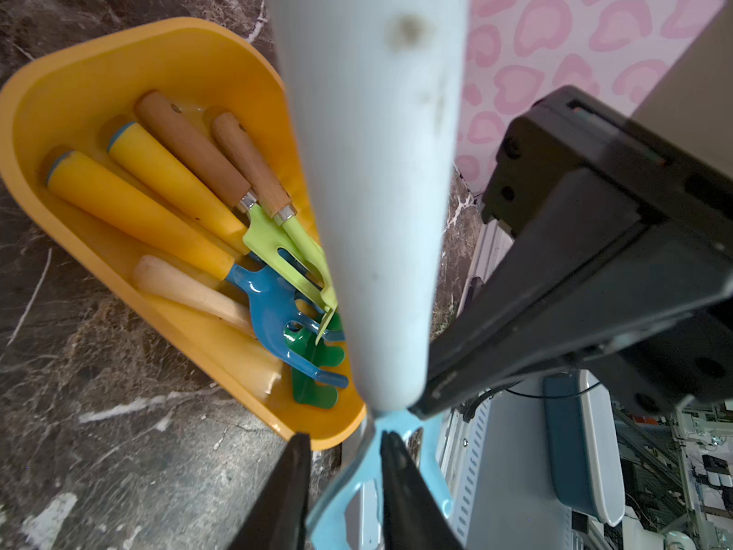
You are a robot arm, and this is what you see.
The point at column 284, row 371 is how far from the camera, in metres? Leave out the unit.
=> 0.246
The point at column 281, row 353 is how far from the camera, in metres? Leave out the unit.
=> 0.215
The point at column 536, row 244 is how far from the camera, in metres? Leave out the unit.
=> 0.092
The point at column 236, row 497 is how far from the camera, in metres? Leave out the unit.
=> 0.208
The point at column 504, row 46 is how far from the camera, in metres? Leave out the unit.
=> 0.473
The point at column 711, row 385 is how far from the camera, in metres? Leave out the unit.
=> 0.108
